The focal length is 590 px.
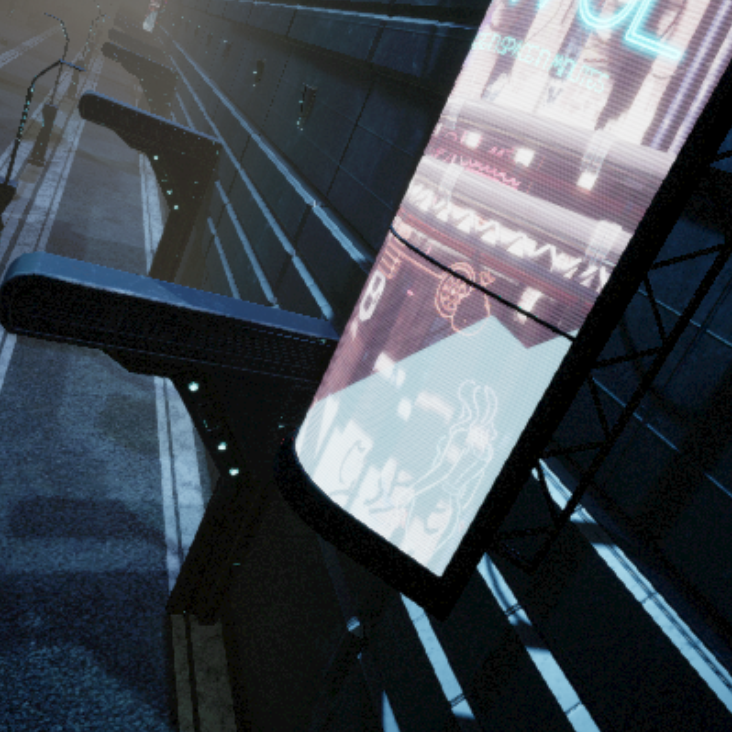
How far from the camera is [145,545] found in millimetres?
10407

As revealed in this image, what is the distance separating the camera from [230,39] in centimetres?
2167

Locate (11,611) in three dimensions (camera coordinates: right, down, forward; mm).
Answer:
(-4534, 3133, 8716)

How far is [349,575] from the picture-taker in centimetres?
653

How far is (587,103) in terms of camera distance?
4.53 metres

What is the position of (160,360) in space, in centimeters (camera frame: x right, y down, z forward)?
(-235, -11, 726)

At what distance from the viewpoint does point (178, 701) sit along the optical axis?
27.7 feet

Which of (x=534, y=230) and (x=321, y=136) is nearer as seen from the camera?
(x=534, y=230)

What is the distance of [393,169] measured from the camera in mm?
7905

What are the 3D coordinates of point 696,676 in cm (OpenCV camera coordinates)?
(179, 166, 316)

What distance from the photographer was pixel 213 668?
9002mm

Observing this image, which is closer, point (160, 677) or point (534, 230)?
point (534, 230)

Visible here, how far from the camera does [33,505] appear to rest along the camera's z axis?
10.3 m

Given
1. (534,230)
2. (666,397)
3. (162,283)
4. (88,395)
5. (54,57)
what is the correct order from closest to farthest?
(666,397) < (534,230) < (162,283) < (88,395) < (54,57)

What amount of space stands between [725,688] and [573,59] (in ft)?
15.5

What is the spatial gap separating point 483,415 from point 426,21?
564 centimetres

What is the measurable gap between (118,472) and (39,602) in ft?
9.65

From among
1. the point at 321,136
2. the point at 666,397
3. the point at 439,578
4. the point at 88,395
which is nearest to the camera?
the point at 666,397

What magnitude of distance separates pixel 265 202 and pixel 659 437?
10576mm

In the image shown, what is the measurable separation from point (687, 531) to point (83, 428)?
1142cm

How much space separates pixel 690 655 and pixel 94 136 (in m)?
36.5

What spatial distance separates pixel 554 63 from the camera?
16.3ft
